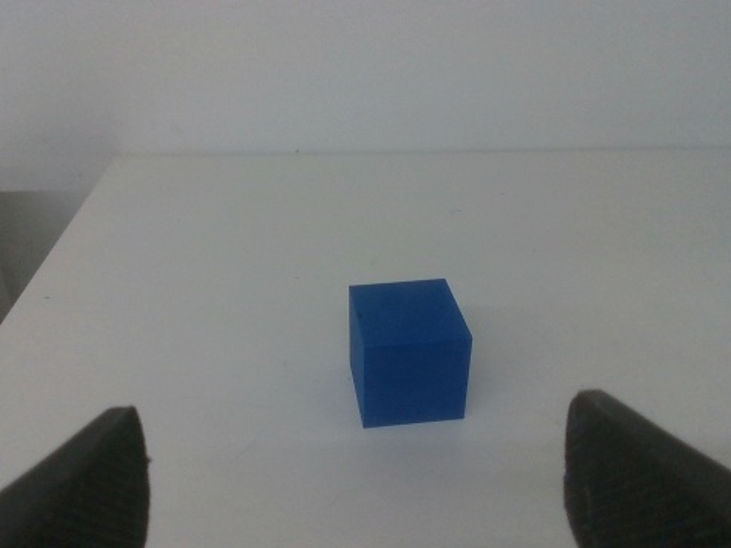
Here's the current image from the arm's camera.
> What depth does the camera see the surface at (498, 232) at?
It's 20.2 inches away.
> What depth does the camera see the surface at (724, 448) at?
It's 12.9 inches away.
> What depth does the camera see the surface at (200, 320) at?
It's 16.4 inches away.
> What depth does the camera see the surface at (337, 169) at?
It's 24.3 inches away.
